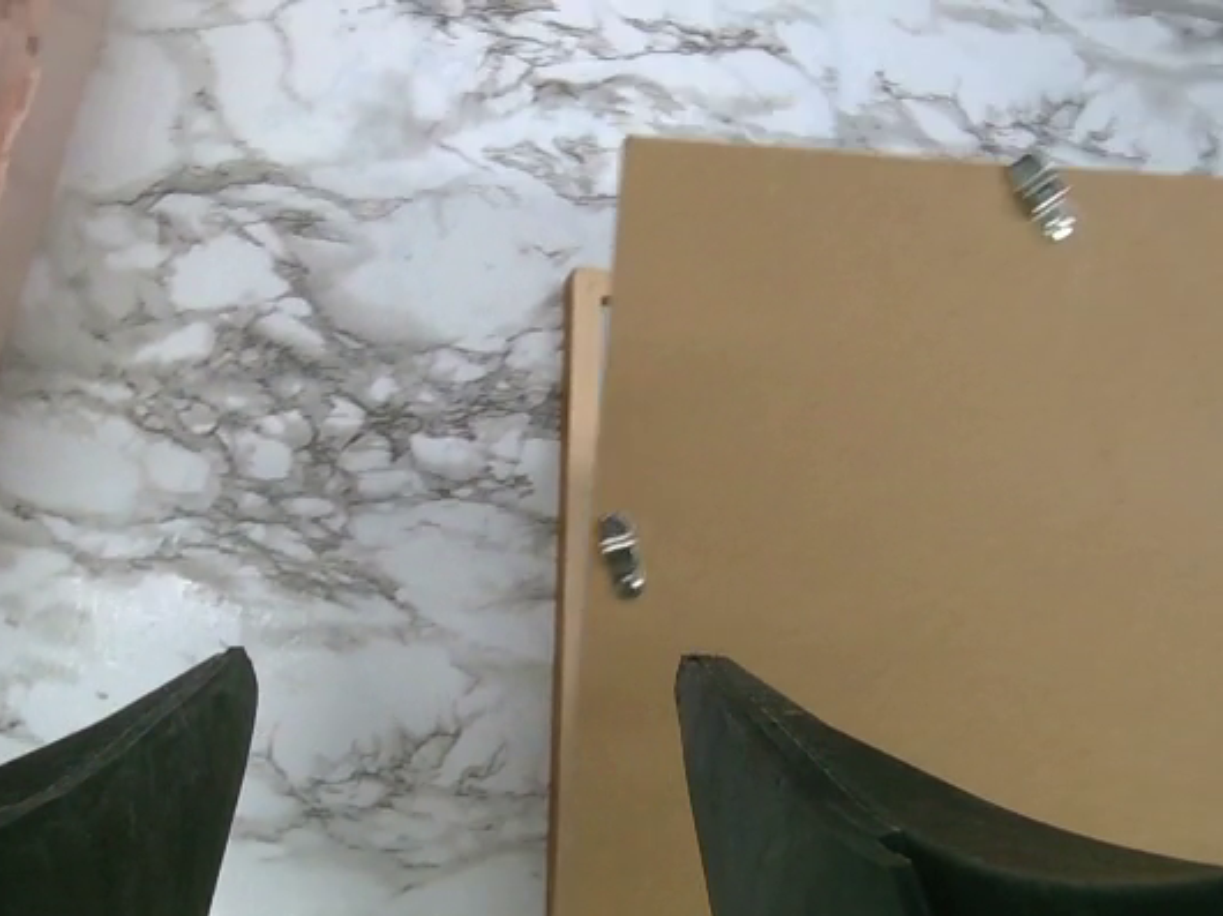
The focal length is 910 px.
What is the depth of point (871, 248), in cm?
21.3
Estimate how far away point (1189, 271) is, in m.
0.210
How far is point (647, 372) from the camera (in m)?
0.221
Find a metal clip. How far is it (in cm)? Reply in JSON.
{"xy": [1041, 190], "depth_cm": 20.7}
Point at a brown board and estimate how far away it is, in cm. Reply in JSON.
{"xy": [924, 444], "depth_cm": 22.3}
